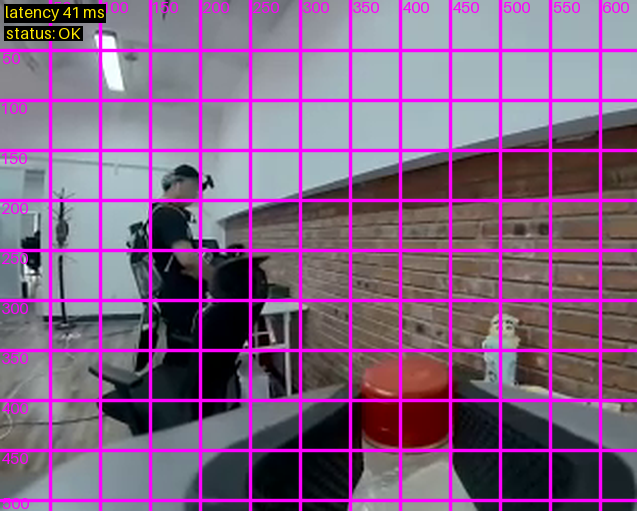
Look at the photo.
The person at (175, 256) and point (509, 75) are 1.75 metres apart.
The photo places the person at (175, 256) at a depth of 1.71 metres.
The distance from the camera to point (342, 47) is 1.31 metres.
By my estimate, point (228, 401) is 1.30 metres from the camera.
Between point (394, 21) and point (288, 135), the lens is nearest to point (394, 21).
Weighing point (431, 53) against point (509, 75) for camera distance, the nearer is point (509, 75).
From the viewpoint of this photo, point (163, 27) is 2.59 metres away.
